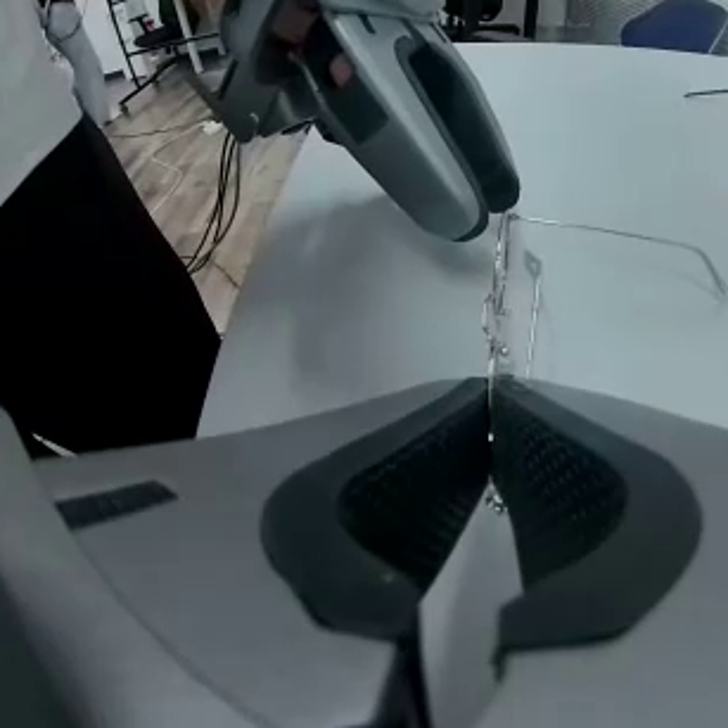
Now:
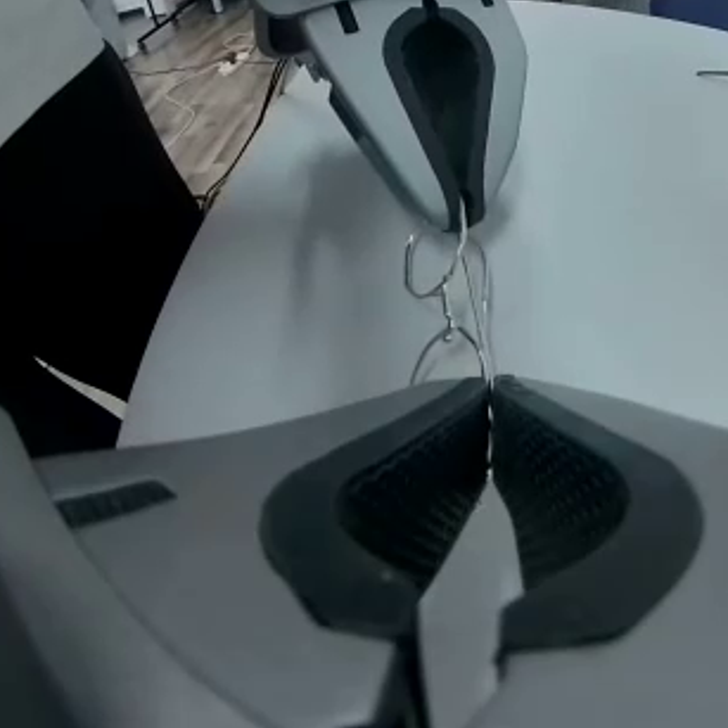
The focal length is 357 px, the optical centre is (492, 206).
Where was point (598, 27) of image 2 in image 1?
[579, 59]
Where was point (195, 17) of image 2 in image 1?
[176, 78]
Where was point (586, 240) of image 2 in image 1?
[620, 255]
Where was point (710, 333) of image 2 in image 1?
out of view
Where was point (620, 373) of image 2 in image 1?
[676, 369]
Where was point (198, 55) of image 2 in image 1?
[181, 116]
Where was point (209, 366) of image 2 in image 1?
[273, 416]
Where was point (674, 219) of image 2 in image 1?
[692, 228]
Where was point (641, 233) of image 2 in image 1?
[666, 244]
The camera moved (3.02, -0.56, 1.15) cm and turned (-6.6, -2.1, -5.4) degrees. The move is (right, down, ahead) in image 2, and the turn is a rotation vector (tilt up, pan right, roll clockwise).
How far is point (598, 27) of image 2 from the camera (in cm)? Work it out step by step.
In image 1: (579, 59)
Lens distortion: too large to triangulate
Estimated depth ≈ 45.1 cm
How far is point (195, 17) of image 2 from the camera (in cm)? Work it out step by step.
In image 1: (176, 78)
Lens distortion: too large to triangulate
Estimated depth ≈ 258.8 cm
